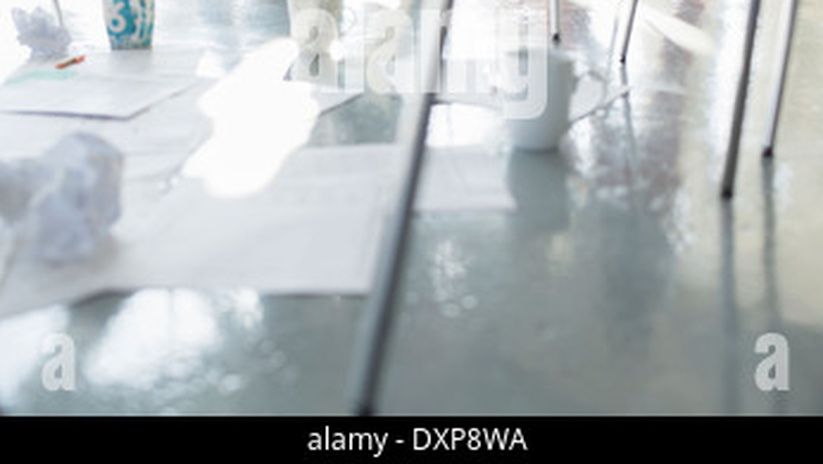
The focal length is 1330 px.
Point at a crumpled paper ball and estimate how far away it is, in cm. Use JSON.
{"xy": [63, 196], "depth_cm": 121.5}
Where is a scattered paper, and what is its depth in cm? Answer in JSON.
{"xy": [77, 93], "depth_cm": 161.3}
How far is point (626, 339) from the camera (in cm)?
111.0
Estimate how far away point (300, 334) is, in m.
1.11
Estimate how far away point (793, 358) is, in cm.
109.6
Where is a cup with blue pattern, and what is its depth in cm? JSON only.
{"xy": [129, 15], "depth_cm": 183.7}
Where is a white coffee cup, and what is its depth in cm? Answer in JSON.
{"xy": [536, 96], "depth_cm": 143.5}
